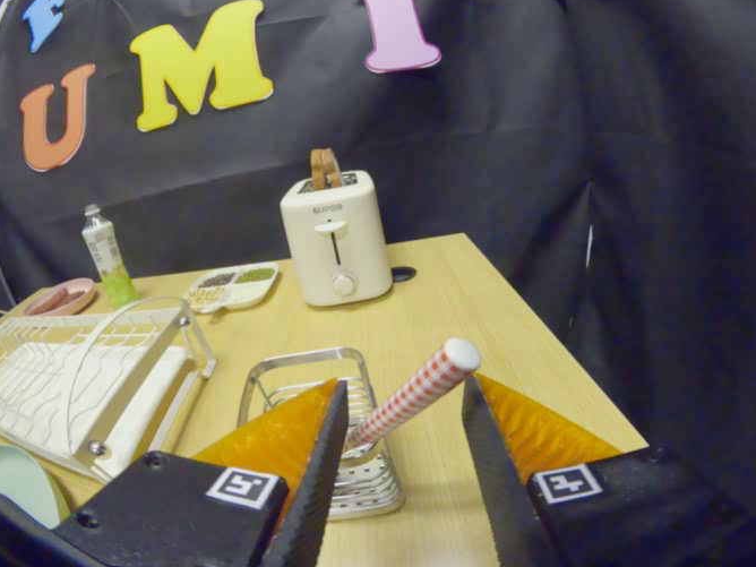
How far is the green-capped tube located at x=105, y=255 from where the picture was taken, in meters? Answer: That's 0.452 m.
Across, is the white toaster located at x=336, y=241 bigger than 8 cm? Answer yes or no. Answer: yes
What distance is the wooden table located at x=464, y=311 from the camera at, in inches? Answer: Around 15.6 in.
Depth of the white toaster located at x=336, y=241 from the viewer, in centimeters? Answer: It's about 42.5 cm away.
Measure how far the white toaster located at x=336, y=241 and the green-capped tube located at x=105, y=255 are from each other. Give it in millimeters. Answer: Somewhere around 422 mm.
